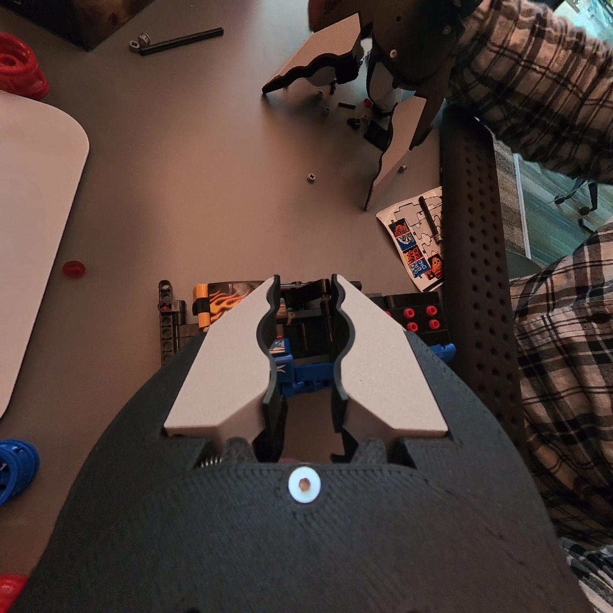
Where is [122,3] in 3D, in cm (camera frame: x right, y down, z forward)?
(-15.2, -25.0, 21.3)

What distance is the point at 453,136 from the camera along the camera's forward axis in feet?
1.173

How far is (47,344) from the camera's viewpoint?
0.498 ft

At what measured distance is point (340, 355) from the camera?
0.084 meters

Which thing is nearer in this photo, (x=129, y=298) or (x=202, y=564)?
(x=202, y=564)

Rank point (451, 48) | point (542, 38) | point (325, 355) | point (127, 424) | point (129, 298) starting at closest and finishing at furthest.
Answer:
point (127, 424) → point (325, 355) → point (129, 298) → point (451, 48) → point (542, 38)

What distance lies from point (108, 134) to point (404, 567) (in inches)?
11.23

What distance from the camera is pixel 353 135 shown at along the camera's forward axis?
0.997 ft

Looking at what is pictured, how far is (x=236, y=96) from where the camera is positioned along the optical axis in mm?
251

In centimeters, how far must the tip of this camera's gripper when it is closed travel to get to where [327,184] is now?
16.4

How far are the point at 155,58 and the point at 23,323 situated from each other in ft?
0.803

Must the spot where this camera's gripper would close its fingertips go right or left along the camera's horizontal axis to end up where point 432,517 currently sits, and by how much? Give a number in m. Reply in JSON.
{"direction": "right", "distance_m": 0.022}

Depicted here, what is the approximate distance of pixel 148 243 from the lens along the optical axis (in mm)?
187

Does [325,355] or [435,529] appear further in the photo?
[325,355]

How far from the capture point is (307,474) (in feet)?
0.168

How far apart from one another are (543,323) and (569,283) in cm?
6.1

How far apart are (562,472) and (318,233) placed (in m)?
0.385

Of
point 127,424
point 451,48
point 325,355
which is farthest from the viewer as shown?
point 451,48

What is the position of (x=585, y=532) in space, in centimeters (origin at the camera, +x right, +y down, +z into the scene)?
(33.3, 26.9, 30.7)

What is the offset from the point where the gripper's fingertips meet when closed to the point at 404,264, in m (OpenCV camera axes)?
(0.106, -0.030, 0.129)

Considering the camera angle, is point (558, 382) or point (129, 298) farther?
point (558, 382)

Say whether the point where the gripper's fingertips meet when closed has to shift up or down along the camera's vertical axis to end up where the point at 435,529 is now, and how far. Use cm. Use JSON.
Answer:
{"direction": "down", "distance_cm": 5.3}

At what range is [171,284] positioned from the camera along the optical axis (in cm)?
17.6

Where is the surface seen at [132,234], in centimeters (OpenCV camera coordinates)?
(-12.5, -5.2, 18.5)

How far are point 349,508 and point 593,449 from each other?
0.377 meters

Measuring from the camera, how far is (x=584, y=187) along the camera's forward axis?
8.230ft

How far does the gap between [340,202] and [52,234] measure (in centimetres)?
23.3
